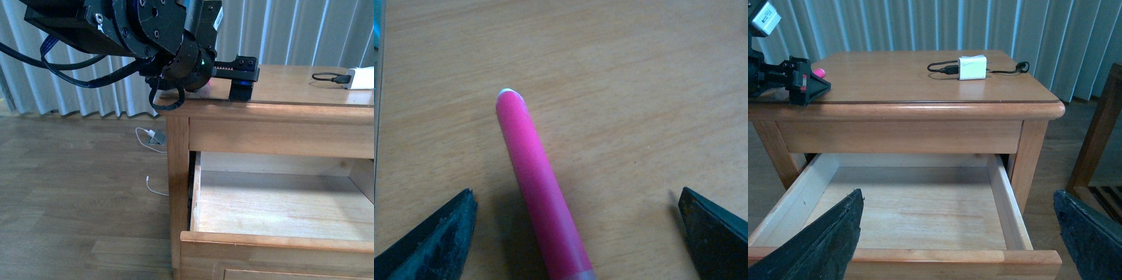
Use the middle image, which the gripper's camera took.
For a straight-on approach to the pink marker at pixel (x=538, y=198), shift the end effector 13 mm left and 5 mm up.
The pink marker at pixel (x=538, y=198) is at a depth of 96 mm.
